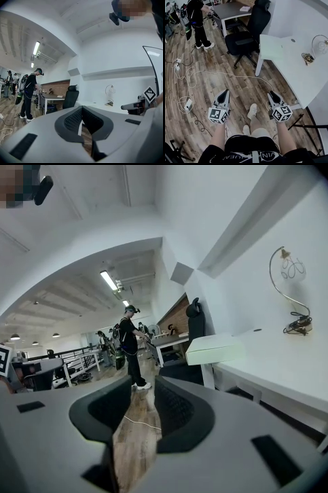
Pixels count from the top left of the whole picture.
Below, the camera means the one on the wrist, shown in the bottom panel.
Camera-to-folder @ (217, 350) range? Roughly is fine.
39 cm.
Depth reading at the spot at pixel (126, 334)? Roughly is fine.
Maybe 169 cm.
The folder @ (217, 350) and the spot at pixel (126, 334): distance? Roughly is fine.
Roughly 155 cm.
